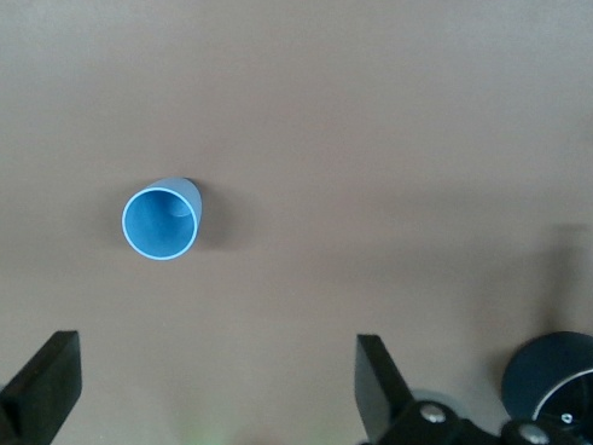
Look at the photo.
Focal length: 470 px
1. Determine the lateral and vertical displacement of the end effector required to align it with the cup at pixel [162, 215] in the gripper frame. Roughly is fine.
10 cm to the left, then 4 cm down.
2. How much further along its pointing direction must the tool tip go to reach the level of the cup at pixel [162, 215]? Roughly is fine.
40 cm.
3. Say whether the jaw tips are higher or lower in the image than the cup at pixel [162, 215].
Lower.
